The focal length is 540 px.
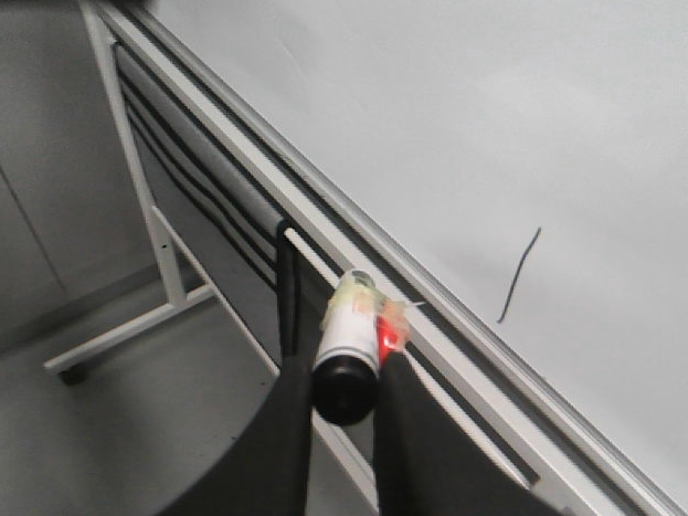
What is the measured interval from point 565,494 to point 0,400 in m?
1.251

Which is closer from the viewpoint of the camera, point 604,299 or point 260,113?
point 604,299

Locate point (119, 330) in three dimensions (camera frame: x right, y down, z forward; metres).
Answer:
(-0.511, 0.166, 1.246)

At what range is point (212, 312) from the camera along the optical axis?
1.357 m

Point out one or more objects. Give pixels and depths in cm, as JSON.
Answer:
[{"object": "marker", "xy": [349, 334], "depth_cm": 11.9}, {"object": "stroke", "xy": [516, 276], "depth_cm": 28.5}]

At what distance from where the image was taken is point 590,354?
0.877ft

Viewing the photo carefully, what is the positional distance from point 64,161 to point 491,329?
893 millimetres

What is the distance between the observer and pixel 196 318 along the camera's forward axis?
52.88 inches

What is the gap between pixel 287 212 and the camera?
52.3 cm

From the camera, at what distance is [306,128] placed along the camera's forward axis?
392 mm

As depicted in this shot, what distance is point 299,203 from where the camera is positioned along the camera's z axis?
0.460 metres

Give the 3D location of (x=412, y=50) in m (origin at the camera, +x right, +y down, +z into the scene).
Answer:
(0.035, -0.105, 0.272)

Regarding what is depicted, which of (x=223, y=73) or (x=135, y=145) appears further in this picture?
(x=135, y=145)

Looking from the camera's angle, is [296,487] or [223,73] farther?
[223,73]

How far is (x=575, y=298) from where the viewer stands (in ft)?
0.850

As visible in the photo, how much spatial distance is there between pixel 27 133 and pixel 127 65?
1.002ft

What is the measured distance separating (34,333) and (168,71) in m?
0.917

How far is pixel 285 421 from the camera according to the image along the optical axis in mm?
85
